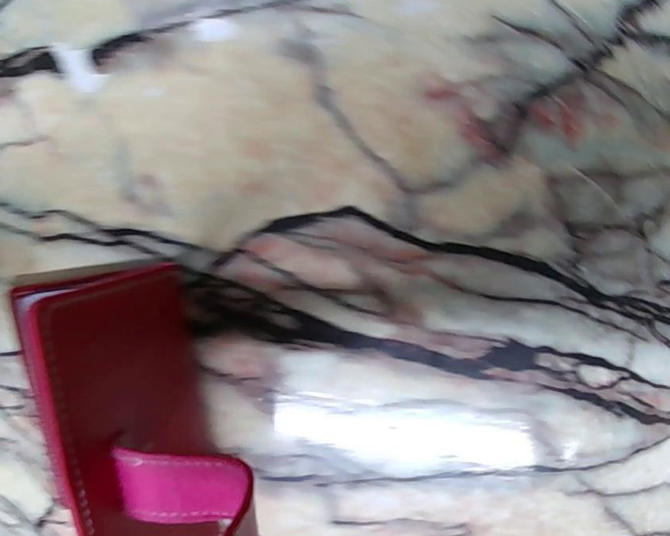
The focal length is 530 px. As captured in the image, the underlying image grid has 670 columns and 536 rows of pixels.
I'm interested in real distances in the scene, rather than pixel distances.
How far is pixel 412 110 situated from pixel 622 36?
8.3cm

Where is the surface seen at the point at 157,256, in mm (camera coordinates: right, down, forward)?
(-62, -4, 181)

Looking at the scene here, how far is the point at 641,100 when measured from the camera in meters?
0.145

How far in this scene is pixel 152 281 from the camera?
156mm

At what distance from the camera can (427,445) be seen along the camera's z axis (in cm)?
17.3

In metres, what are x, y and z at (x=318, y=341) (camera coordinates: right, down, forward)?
(-0.005, 0.024, 0.175)

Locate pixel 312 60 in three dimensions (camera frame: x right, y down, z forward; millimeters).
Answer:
(-5, -67, 162)

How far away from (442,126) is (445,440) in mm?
102

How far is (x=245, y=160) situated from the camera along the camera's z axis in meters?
0.171

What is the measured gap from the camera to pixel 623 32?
0.143m

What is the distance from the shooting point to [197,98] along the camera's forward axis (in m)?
0.170

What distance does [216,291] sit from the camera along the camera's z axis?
0.179 metres

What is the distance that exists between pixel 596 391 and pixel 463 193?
82mm

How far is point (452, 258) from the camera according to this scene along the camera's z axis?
6.46 inches

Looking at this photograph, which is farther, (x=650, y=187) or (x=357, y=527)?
(x=357, y=527)

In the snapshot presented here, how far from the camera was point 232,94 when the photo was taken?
0.168 meters

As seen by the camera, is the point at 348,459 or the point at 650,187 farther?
the point at 348,459

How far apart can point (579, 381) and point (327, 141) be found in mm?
115

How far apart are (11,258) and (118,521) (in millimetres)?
129
